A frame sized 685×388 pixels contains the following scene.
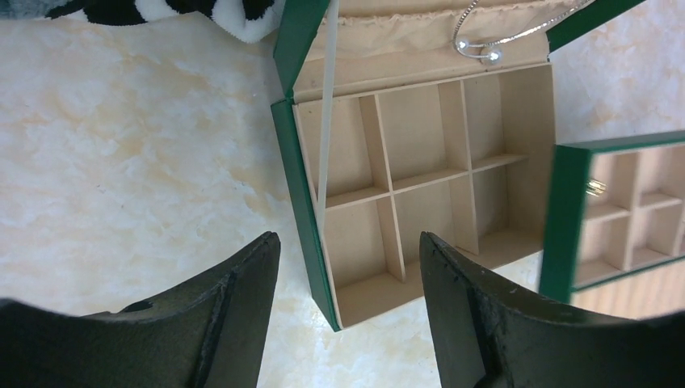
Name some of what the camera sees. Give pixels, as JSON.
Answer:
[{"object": "silvery hoop", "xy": [486, 54]}]

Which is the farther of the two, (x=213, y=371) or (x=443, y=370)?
(x=443, y=370)

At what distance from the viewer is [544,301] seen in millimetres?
78

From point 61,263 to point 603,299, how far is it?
37.0 centimetres

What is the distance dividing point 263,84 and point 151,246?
5.80 inches

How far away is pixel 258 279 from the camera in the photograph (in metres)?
0.11

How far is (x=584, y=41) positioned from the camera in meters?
0.38

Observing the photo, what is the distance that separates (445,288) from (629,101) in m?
0.47

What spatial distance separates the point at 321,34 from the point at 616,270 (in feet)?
0.77

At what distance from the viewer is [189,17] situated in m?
0.24

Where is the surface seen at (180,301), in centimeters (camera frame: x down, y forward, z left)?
(2.4, 7.6, 3.7)

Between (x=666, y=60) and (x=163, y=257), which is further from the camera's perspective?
(x=666, y=60)

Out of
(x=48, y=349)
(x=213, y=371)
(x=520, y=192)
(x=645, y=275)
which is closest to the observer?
(x=48, y=349)

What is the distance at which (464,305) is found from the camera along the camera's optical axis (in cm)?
9.0

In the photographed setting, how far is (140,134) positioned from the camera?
9.52 inches

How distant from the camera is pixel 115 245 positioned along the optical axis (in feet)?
0.81

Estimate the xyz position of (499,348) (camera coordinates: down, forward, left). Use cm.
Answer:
(3.1, 6.9, -3.0)

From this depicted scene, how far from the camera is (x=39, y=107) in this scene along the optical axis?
21.9cm
